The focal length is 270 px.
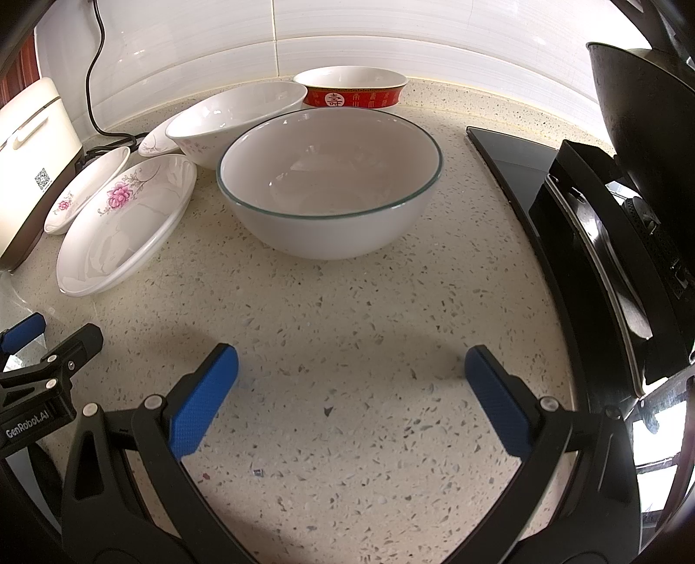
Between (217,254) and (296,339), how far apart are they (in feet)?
0.29

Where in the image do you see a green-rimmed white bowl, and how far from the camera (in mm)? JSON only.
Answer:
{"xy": [330, 187], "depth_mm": 183}

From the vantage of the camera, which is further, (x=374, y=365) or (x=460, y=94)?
(x=460, y=94)

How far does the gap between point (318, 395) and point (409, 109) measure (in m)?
0.37

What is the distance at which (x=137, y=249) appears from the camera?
6.81 inches

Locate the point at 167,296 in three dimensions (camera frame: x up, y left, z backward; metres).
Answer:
(-0.010, 0.121, -0.150)

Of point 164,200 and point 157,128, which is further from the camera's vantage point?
point 157,128

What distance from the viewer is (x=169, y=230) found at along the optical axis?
16.3 cm

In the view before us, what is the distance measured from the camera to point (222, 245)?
0.17 meters

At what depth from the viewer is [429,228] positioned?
0.18m

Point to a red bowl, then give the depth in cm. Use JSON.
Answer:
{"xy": [352, 91], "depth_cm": 20.2}

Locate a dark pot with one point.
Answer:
[643,109]

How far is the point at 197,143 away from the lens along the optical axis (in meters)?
0.15

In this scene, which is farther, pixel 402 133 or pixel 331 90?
pixel 331 90

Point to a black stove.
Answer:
[608, 243]

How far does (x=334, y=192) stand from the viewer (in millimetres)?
180

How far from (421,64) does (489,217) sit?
27.5 centimetres

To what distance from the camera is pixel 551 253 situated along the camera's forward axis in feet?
0.50

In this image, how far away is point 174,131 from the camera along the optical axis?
0.566 feet

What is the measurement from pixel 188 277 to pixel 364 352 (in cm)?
12.5

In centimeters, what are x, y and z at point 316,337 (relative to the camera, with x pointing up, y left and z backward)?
(-2.9, 1.6, -13.5)
